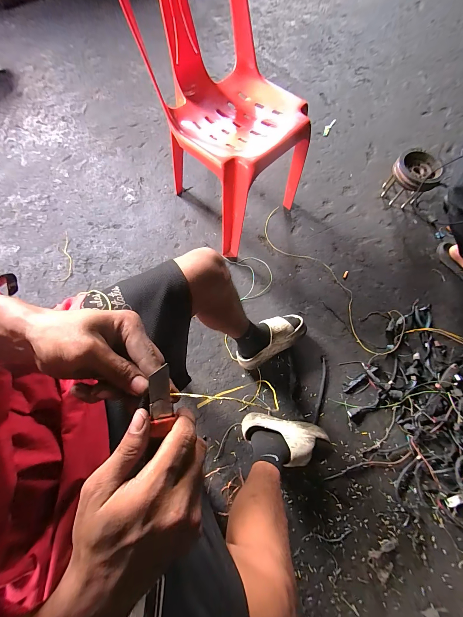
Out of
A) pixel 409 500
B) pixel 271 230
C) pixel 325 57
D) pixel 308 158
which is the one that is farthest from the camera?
pixel 325 57

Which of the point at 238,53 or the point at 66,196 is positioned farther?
the point at 66,196

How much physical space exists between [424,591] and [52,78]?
7.875 feet

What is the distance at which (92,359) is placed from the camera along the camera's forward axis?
20.4cm

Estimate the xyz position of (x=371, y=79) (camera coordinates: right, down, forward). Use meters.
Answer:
(0.736, -1.209, 1.346)

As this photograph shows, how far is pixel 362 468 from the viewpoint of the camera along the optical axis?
78.2 cm

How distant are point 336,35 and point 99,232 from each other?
1766 mm

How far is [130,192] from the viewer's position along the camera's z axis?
3.645 feet

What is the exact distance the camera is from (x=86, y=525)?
0.173 meters

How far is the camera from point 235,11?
2.307ft

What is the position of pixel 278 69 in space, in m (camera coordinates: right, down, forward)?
(0.253, -1.299, 1.382)

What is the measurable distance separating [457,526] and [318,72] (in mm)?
1988

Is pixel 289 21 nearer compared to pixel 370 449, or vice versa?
pixel 370 449

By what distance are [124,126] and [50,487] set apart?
4.722 feet

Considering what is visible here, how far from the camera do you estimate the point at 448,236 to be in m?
1.020

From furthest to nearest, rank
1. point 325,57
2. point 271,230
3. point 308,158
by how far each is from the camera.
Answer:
point 325,57 > point 308,158 > point 271,230

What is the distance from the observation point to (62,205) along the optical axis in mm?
1069

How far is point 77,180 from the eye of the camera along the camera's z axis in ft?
3.648

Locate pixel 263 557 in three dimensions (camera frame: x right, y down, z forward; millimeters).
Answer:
(50, 386, 391)

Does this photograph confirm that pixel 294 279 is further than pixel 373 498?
Yes

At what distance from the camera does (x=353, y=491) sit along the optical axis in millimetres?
761

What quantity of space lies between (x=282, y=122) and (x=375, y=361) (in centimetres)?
83.1

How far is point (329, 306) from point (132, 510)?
0.917 metres
